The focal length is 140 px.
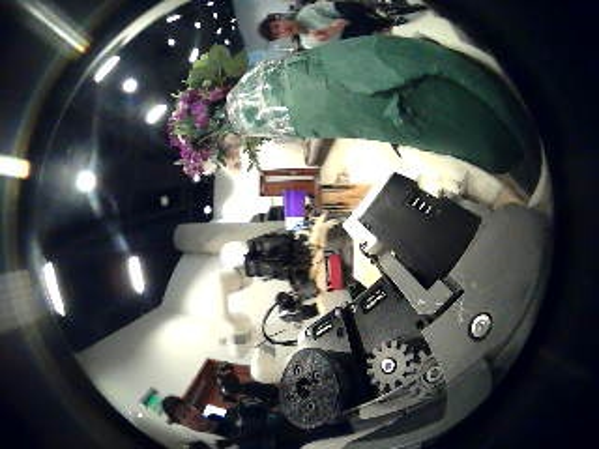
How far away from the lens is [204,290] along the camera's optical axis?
2052 millimetres

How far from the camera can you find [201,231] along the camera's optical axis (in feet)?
8.363

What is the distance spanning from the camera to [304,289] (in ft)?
0.844

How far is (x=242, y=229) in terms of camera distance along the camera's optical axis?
2.615 meters

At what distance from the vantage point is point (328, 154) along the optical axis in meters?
3.340

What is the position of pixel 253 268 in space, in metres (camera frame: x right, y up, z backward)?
(-0.088, -0.098, -0.280)

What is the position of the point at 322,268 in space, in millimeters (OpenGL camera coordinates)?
(55, -97, -281)

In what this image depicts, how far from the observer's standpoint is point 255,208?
4.253 metres

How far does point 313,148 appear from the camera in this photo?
3209mm

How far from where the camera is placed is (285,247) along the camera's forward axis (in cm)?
27.3

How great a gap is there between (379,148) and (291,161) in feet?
13.561

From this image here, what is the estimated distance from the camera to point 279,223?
2678 mm

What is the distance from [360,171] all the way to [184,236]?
332.4 centimetres

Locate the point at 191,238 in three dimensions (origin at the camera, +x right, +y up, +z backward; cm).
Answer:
(-217.0, -35.7, -252.9)

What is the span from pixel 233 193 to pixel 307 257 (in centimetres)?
452.5

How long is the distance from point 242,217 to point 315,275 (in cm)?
431.1
